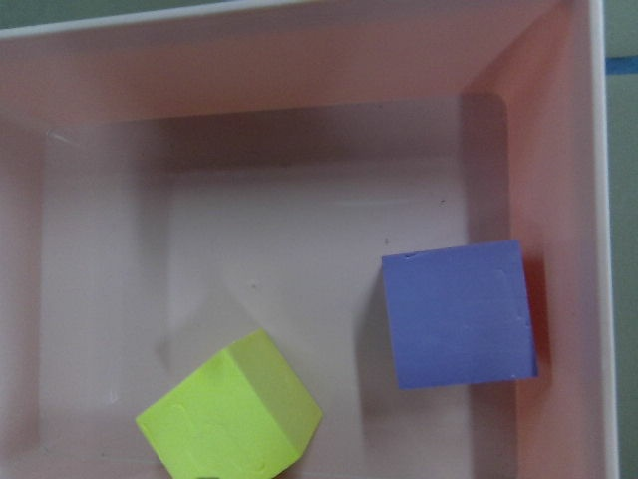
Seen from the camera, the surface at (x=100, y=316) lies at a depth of 303 millimeters.
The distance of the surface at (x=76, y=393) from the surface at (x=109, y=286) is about 74 millimeters.
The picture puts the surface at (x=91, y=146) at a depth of 311 millimeters.
